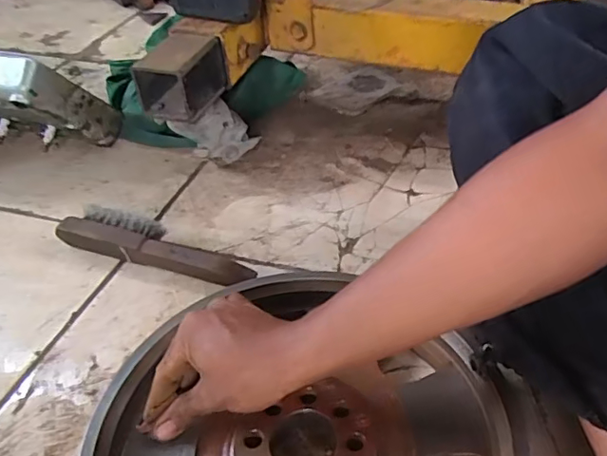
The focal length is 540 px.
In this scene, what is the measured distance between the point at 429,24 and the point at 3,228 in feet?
1.85

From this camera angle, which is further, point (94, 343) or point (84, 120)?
point (84, 120)

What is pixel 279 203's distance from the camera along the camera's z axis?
0.67 meters

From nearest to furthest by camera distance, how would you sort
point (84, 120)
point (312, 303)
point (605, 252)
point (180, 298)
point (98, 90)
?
point (605, 252) → point (312, 303) → point (180, 298) → point (84, 120) → point (98, 90)

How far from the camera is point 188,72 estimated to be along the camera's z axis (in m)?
0.61

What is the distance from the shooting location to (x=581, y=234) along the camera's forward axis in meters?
0.31

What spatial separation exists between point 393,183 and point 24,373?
45.7 cm

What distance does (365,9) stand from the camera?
2.254ft

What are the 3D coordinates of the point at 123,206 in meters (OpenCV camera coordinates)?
(-0.224, -0.026, 0.690)

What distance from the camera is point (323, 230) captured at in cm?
63.3

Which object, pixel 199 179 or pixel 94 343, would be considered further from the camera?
pixel 199 179

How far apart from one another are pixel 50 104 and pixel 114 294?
0.25 m

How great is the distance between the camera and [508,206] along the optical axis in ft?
1.05

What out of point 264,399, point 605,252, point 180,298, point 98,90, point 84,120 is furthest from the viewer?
point 98,90

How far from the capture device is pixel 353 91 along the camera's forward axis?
867mm

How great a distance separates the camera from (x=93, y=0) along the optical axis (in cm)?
126.3

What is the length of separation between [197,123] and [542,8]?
15.69 inches

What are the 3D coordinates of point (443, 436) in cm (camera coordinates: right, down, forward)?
(10.7, 15.9, 40.1)

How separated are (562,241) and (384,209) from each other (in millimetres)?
346

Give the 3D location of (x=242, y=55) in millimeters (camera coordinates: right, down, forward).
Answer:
(-77, -220, 707)

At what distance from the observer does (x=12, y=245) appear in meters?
0.63

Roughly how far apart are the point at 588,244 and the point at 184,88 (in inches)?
17.80

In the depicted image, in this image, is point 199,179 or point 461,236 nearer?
point 461,236
